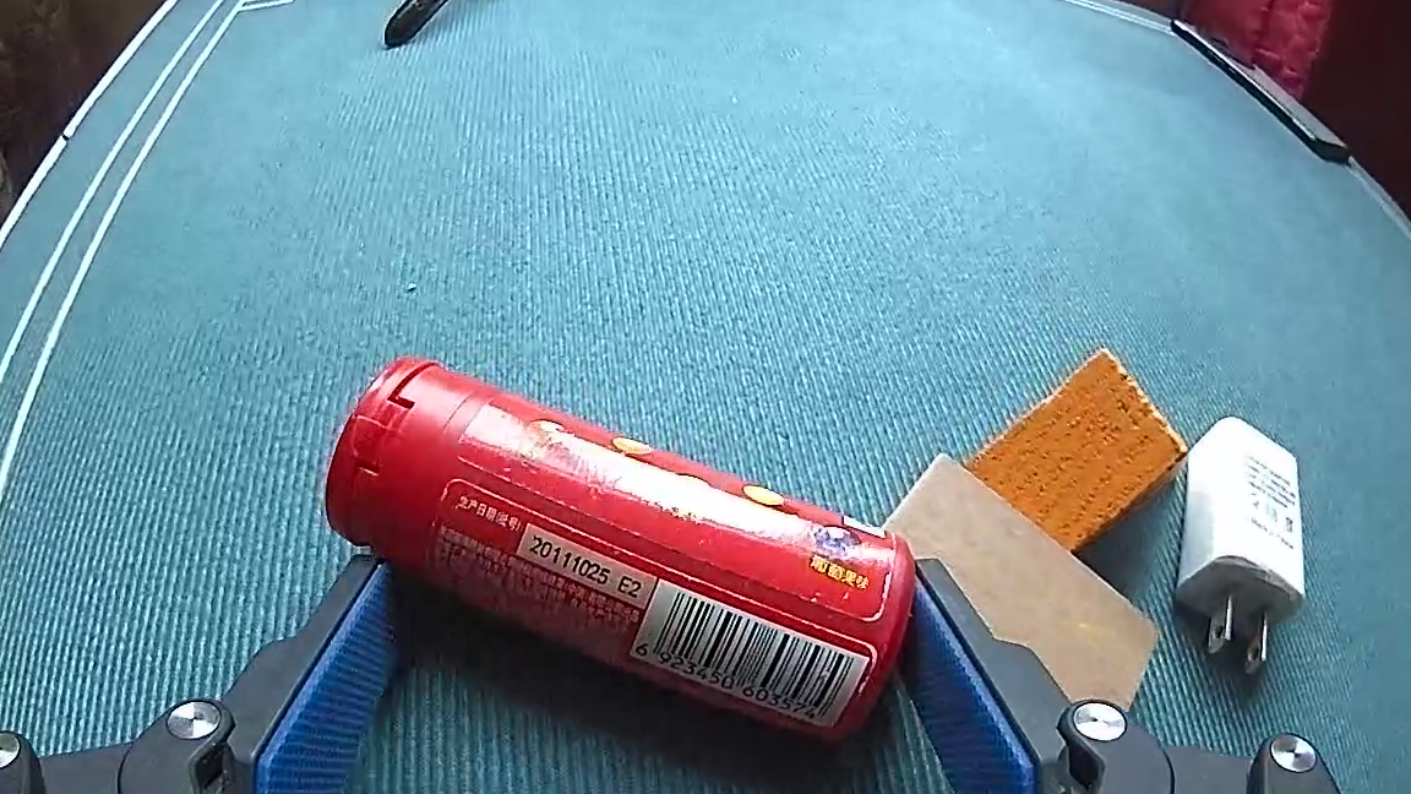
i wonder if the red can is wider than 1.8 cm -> Yes.
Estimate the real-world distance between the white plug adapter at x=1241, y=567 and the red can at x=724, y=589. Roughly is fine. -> That's roughly 11 cm.
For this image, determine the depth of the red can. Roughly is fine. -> Close to 10 cm.
